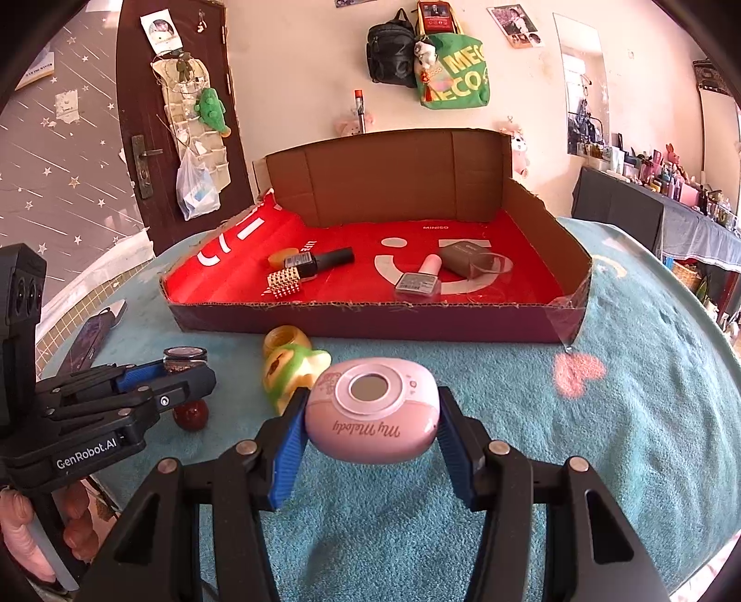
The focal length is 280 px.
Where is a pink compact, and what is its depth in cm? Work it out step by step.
Pixel: (371, 410)
Edge pixels: (305, 410), (439, 410)
Apparent span = 439 - 305 = 134 px
Real span ≈ 4.7 cm
Depth = focal length × real span / apparent span = 280 × 4.7 / 134 = 9.8 cm
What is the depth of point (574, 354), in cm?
16.7
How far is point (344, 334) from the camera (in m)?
0.209
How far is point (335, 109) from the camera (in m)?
1.093
